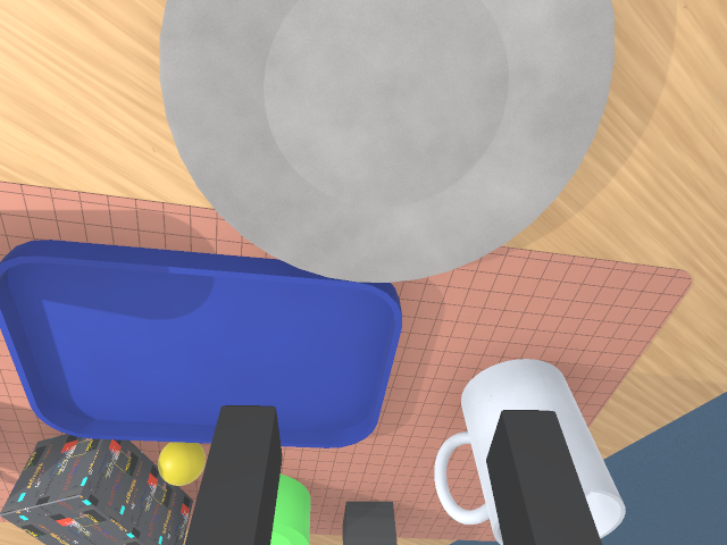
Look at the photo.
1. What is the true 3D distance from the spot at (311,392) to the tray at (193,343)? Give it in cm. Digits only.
10.4
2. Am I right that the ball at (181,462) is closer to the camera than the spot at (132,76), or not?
no
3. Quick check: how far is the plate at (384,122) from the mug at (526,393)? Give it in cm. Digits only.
23.2
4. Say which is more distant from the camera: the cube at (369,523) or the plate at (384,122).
cube
